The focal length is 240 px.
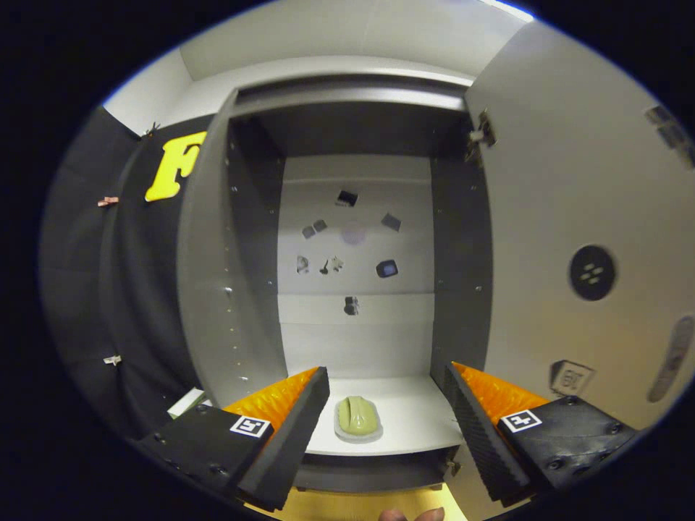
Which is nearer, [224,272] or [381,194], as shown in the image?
[224,272]

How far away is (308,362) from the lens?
1.623 feet

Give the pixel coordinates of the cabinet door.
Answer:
(590,239)

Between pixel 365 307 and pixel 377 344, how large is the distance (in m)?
0.102

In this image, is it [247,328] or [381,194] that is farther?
[381,194]

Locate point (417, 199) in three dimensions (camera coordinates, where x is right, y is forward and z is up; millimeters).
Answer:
(156, 511, 163)

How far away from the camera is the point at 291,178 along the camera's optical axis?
52.6 cm

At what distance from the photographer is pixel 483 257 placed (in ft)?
0.925

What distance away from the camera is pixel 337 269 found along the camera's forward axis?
0.513m

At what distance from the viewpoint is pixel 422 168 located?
1.669 ft

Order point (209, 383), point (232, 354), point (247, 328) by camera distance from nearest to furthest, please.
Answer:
1. point (209, 383)
2. point (232, 354)
3. point (247, 328)

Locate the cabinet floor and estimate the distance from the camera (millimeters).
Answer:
(417, 420), 299 millimeters

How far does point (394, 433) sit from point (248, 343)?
287mm

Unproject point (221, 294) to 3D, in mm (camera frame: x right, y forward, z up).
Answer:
(-175, 290, -51)

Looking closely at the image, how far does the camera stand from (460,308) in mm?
350

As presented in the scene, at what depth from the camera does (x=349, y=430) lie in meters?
0.272

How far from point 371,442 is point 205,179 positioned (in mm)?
469

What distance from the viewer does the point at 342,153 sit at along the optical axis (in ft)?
1.659

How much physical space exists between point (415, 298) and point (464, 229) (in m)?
0.215
